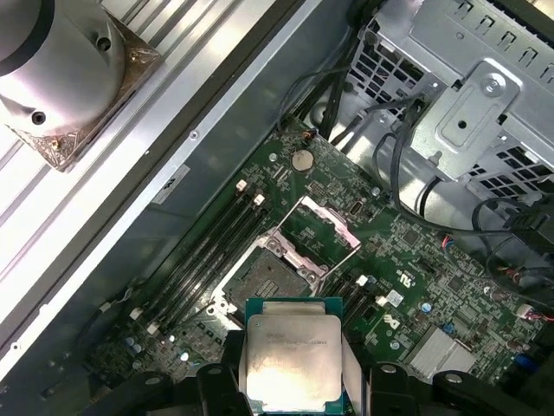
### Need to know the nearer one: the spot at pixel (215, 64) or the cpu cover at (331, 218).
the cpu cover at (331, 218)

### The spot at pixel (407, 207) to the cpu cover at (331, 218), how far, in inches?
2.8 in

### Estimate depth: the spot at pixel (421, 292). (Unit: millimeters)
313 mm

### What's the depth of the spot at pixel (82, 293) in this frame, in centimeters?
22.1 cm

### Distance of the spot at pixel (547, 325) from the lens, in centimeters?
30.8 cm

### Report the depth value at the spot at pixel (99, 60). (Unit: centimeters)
31.3 cm

